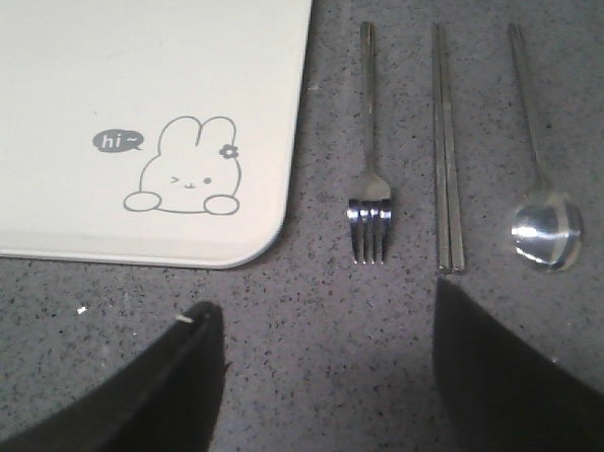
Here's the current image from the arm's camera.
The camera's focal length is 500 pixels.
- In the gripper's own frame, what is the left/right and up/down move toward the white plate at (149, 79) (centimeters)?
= left by 12.2; up by 2.6
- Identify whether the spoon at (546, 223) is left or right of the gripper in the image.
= right
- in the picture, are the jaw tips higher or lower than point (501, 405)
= Higher
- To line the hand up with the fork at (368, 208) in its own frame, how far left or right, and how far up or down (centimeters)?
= right by 2.3; down by 3.5
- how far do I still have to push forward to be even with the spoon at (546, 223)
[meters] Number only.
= 0.157
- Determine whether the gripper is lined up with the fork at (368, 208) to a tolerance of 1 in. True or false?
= False
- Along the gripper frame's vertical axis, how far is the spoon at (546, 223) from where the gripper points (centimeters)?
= down by 4.0
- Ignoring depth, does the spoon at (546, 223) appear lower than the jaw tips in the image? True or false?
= False
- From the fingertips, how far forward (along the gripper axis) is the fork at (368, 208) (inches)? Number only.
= 6.5
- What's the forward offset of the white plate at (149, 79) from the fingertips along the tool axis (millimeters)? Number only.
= 249
